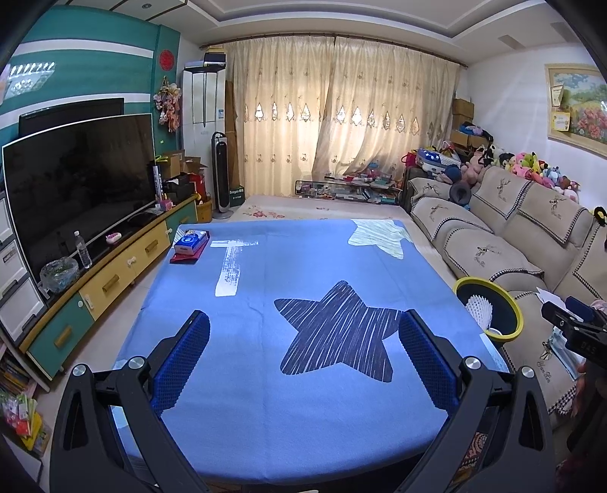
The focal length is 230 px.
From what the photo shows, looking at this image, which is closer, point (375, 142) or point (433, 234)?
point (433, 234)

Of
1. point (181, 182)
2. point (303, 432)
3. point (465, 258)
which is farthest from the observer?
point (181, 182)

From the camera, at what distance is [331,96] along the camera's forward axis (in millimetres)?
2397

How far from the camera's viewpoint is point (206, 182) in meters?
2.42

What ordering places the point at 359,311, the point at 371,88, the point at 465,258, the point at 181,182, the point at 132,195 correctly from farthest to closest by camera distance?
the point at 371,88 → the point at 181,182 → the point at 132,195 → the point at 465,258 → the point at 359,311

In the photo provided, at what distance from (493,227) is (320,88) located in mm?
2433

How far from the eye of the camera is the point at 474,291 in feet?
1.70

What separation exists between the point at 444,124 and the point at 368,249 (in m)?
2.91

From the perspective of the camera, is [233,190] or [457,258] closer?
[457,258]

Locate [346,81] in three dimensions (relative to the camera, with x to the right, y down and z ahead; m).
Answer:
(0.554, -2.053, 2.258)

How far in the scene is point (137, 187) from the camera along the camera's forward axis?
157.1cm

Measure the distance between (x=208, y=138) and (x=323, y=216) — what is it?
1574mm

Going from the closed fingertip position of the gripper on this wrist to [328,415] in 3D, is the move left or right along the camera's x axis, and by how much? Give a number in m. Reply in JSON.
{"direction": "right", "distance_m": 0.032}

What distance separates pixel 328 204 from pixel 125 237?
1.96 metres

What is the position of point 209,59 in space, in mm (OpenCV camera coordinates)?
(-1032, -2134, 1807)

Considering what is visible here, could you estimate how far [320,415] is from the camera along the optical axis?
0.711 ft

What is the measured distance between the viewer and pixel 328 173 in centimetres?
290.3

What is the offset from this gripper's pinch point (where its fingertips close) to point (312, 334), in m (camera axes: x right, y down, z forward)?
(0.017, 0.088, 0.194)

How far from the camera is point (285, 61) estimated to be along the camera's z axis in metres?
2.17

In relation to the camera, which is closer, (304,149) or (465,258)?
(465,258)

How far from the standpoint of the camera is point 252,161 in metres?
2.84

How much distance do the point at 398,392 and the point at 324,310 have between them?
0.582 feet

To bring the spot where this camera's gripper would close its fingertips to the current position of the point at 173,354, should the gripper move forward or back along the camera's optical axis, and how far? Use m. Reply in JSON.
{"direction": "back", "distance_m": 0.058}

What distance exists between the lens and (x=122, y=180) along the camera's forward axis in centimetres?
137.8

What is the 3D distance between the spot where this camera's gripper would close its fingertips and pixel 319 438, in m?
0.18

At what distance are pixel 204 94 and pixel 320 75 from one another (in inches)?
54.69

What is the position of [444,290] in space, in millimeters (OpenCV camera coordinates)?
(298, 83, 414)
